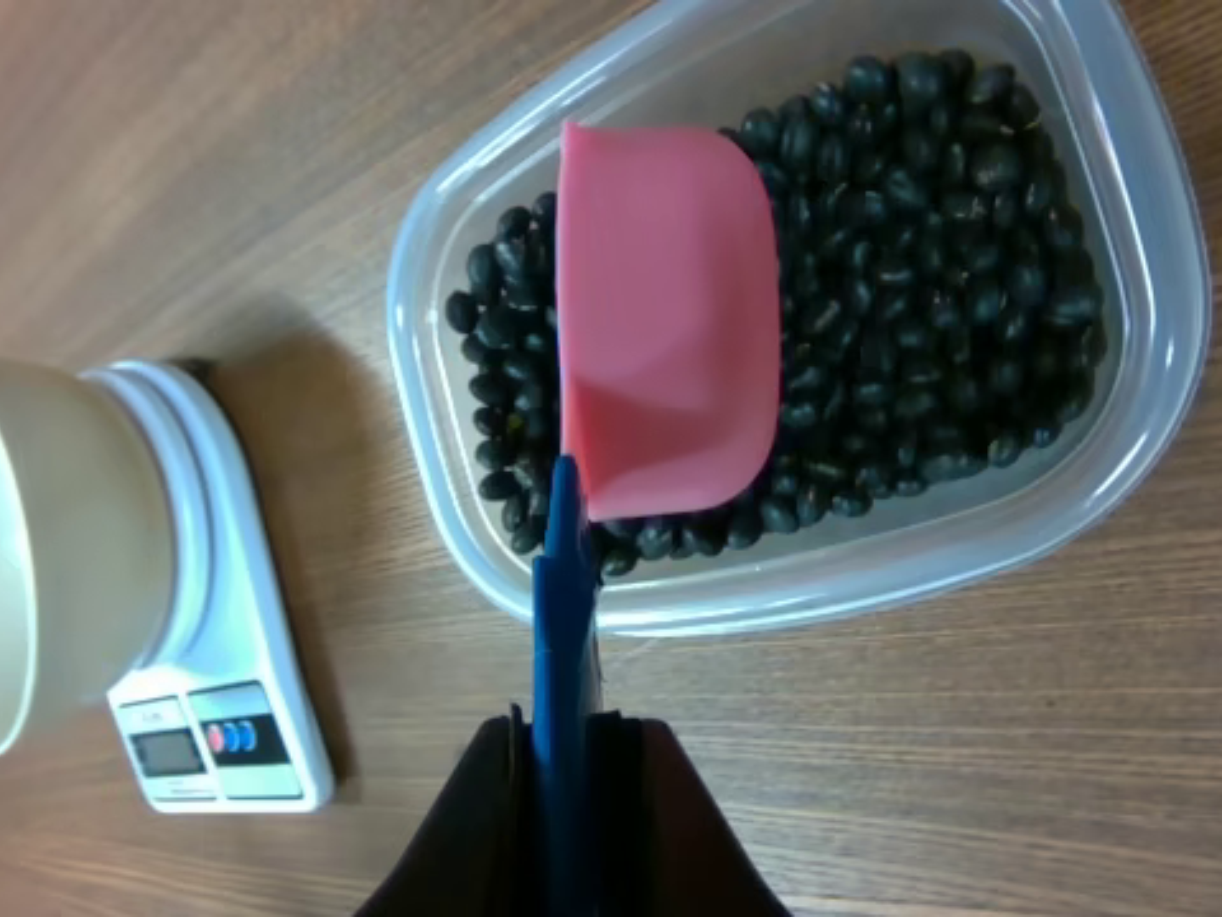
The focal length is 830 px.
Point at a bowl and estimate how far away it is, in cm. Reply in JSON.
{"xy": [706, 59], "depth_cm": 16.3}
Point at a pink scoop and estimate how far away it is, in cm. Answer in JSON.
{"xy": [668, 240], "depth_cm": 13.0}
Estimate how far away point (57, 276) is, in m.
0.464
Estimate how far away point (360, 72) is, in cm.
30.7
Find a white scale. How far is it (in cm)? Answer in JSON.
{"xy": [210, 701], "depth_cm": 37.6}
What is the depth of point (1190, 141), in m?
0.171
